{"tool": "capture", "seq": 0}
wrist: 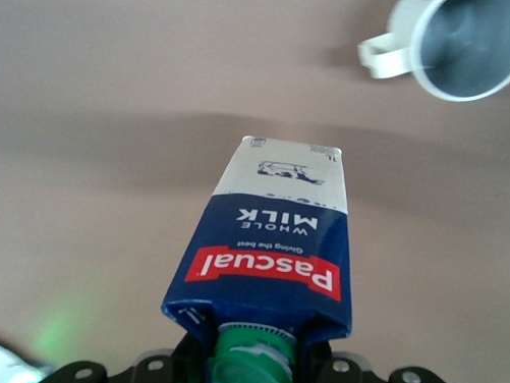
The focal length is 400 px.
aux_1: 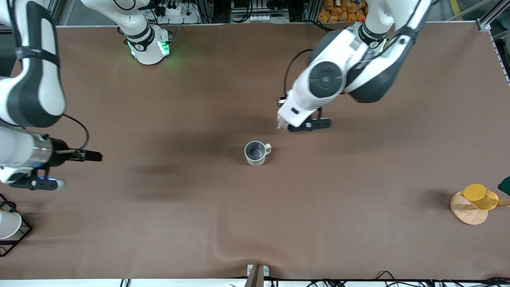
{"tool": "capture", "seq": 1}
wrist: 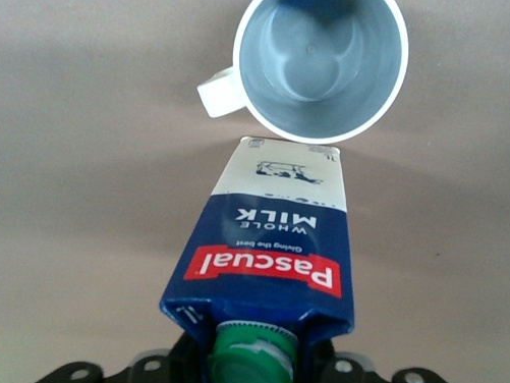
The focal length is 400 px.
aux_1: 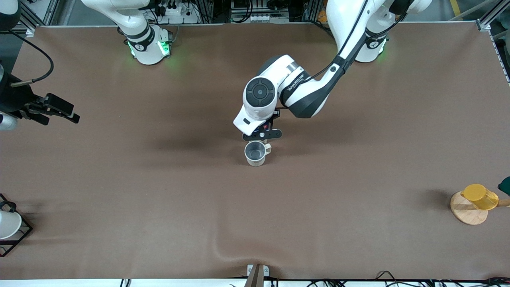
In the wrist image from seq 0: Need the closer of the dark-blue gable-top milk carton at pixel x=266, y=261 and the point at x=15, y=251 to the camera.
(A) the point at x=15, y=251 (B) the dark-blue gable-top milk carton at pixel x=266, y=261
B

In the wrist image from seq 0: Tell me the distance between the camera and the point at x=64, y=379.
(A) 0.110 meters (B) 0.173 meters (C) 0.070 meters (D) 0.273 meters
A

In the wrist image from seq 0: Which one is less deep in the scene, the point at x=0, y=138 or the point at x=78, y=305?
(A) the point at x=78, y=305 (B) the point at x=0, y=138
B

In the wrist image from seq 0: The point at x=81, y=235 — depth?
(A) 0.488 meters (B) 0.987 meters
A

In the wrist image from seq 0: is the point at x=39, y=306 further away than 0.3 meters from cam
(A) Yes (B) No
A

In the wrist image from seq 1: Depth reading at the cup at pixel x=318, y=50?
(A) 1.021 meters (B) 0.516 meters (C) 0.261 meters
C

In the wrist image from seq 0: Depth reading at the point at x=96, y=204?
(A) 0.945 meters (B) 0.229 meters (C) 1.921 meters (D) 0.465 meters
D

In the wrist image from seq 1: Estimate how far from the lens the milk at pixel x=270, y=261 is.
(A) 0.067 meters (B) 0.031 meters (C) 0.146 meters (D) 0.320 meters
C

